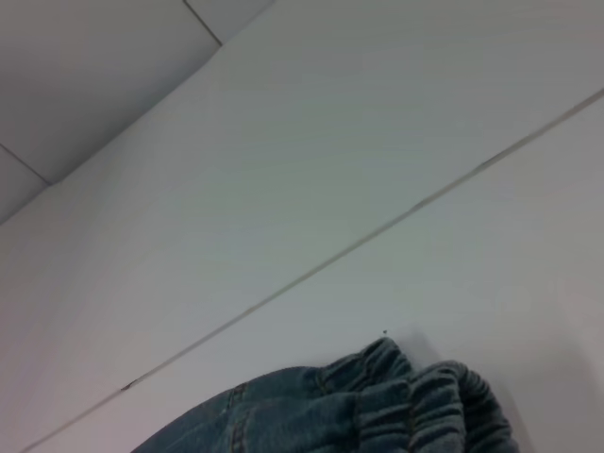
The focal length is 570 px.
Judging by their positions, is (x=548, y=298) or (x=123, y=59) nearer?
(x=548, y=298)

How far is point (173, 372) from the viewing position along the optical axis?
1.335 ft

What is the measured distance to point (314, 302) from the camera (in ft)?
1.183

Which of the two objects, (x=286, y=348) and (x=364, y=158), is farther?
(x=364, y=158)

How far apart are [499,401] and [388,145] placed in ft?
0.745

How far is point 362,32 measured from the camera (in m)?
0.592

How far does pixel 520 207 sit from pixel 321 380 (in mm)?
140

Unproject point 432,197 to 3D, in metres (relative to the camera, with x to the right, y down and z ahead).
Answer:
(0.078, -0.020, 0.356)

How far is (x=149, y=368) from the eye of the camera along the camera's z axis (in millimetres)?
428

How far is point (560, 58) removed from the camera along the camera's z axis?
1.210 ft

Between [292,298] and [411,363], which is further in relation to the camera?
[292,298]

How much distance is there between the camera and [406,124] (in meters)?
0.430

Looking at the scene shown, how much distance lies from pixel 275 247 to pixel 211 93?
404 mm

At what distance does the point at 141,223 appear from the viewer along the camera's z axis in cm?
62.8

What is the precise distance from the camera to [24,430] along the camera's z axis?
486mm

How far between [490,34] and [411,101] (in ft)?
0.252

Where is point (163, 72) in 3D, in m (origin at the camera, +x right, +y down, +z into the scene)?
(-0.219, -0.240, 0.878)

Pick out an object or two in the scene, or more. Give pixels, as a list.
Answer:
- ruffled waistband [425,401]
